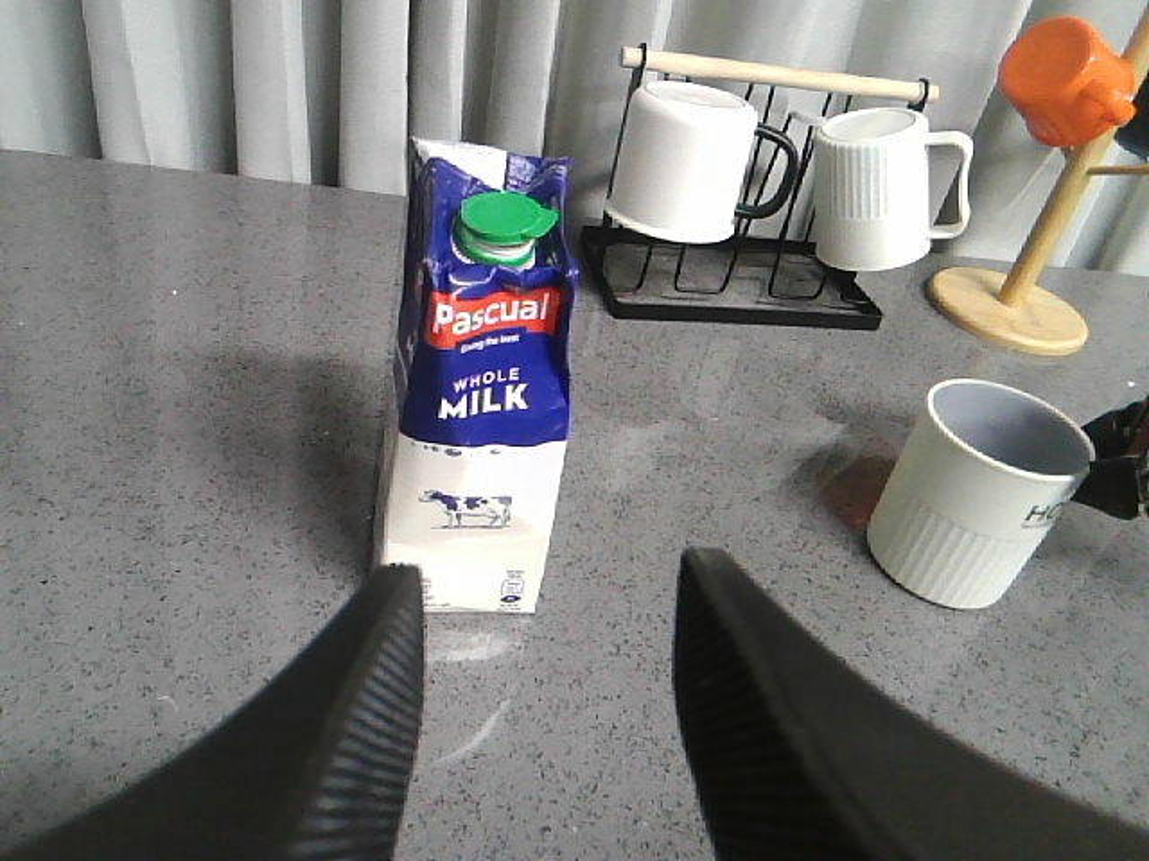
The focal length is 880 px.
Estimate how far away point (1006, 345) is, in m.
0.72
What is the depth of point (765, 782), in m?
0.08
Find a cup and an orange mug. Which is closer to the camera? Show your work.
Cup: pixel (988, 474), depth ≈ 40.3 cm
Orange mug: pixel (1063, 79), depth ≈ 61.3 cm
Compare the depths: 40.3 < 61.3
Answer: cup
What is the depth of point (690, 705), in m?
0.10
